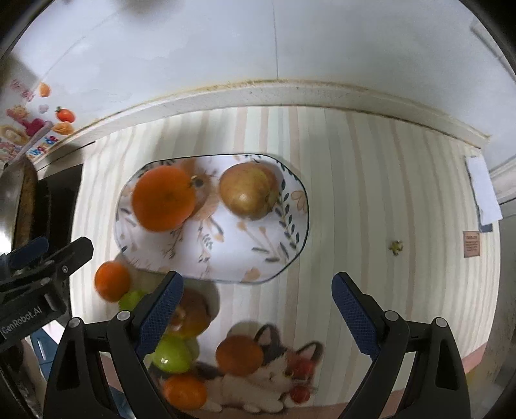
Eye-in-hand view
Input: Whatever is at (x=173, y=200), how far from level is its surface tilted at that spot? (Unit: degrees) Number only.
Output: 38
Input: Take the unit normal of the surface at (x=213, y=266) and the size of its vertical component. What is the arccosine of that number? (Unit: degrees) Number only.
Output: 36
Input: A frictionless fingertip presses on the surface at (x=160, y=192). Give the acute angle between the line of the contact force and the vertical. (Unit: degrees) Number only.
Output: 17
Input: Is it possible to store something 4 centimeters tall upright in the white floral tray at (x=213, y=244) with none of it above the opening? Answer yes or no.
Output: no
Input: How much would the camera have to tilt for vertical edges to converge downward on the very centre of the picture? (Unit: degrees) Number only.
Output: 15
